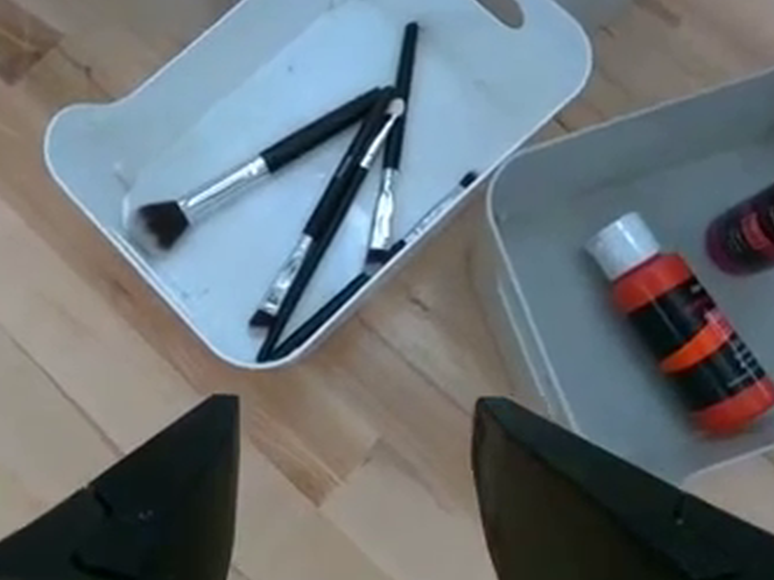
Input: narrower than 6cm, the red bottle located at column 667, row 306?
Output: Yes.
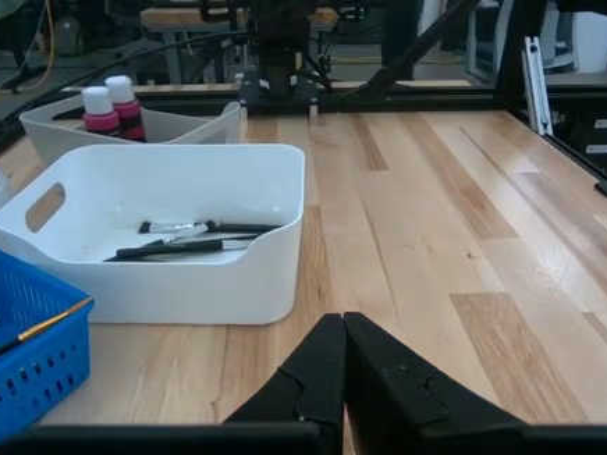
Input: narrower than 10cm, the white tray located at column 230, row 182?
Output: No.
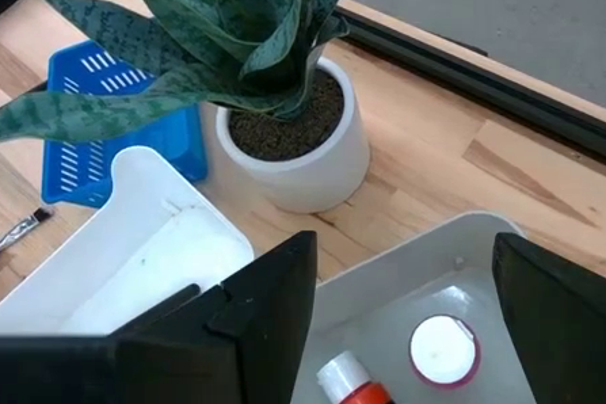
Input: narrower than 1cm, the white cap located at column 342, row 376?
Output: No.
